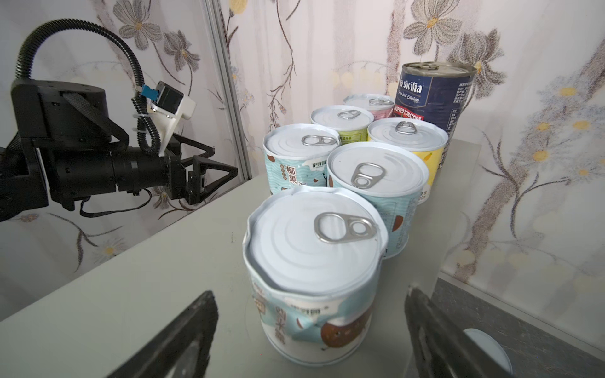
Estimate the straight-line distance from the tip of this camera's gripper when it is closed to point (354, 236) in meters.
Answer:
0.037

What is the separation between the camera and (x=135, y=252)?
0.582ft

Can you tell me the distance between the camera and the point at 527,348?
41.7 cm

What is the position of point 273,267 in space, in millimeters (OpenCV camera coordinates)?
(-17, 37, 98)

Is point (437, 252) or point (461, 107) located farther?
point (461, 107)

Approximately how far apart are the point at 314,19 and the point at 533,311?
805 millimetres

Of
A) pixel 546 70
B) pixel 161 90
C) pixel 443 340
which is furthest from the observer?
pixel 546 70

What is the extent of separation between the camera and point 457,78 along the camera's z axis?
0.212m

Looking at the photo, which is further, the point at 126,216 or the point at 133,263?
the point at 126,216

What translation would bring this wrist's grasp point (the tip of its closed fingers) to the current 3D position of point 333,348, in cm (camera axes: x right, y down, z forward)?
(1.3, 3.0, 1.5)

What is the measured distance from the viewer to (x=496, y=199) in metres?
0.444

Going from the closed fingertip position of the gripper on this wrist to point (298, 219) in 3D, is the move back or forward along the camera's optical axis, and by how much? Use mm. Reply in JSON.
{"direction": "forward", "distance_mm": 27}

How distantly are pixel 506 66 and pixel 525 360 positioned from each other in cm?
50.6

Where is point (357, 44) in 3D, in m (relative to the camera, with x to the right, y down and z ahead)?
(0.104, -0.284, 0.474)

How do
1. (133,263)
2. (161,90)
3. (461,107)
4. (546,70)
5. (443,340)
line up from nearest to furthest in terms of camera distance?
(443,340), (133,263), (461,107), (161,90), (546,70)

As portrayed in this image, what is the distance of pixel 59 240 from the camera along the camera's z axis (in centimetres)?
53.0

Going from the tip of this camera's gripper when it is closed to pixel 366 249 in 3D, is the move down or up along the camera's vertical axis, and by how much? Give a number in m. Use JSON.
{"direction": "up", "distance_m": 0.019}

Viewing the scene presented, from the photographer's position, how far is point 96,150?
10.45 inches

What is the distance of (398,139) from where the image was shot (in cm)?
20.8

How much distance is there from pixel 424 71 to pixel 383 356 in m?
0.235

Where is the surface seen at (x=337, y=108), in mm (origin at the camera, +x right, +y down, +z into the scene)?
(35, -90, 283)

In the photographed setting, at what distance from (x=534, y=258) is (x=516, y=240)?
0.150 ft

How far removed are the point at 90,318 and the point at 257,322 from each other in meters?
0.109

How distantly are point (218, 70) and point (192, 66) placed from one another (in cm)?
8.5

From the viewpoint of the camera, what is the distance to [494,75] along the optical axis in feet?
1.210

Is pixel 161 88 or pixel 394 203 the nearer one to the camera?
pixel 394 203

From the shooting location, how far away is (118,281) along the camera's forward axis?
0.515 ft
